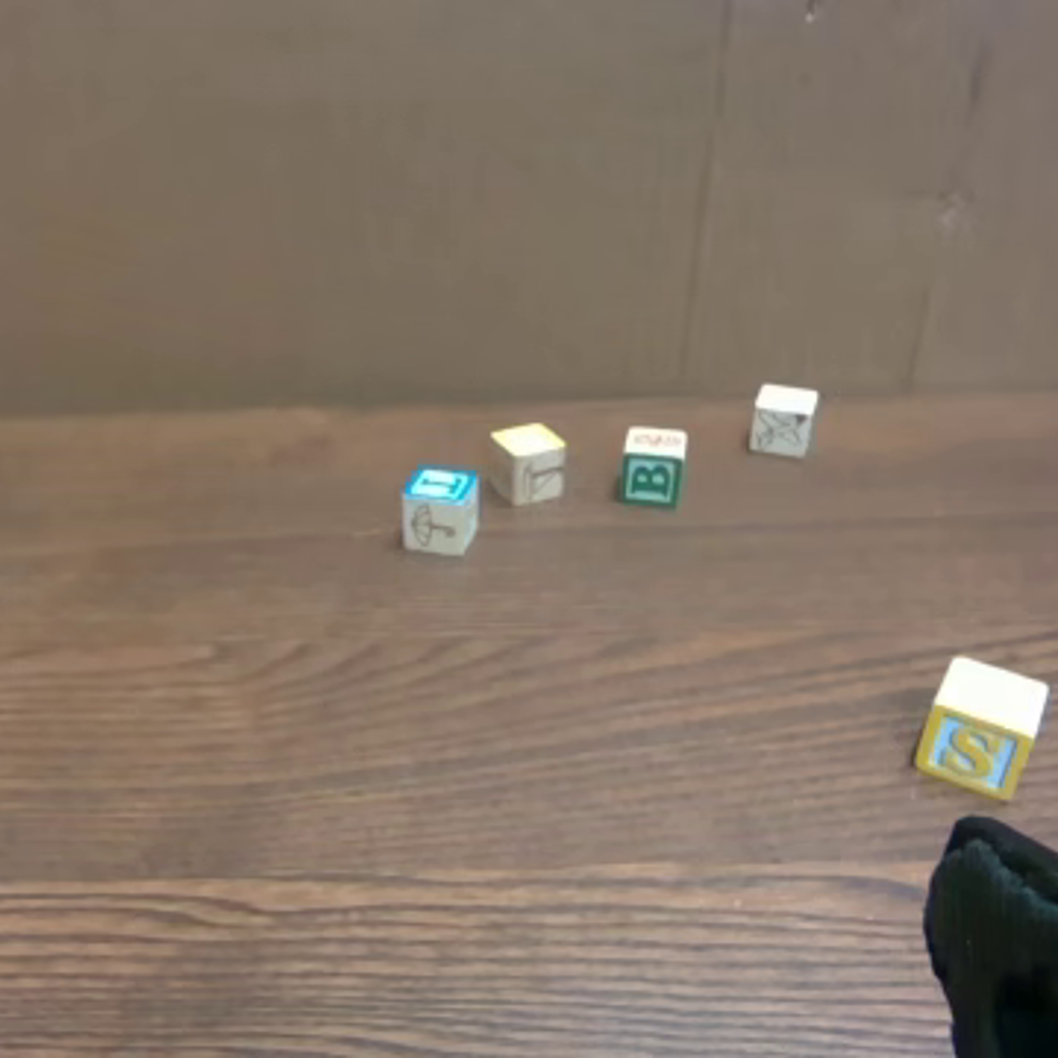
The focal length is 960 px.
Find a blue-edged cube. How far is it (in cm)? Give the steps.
Pixel: (439, 489)
Opposite edges: (440, 468), (440, 553)
Size in pixels = 553 - 468 = 85 px
Actual size ≈ 4.1 cm
Distance = focal length · actual size / size in pixels = 960 · 4.1 / 85 = 46.3 cm
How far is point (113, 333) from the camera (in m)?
0.64
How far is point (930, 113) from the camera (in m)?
0.54
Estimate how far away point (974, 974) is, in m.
0.09
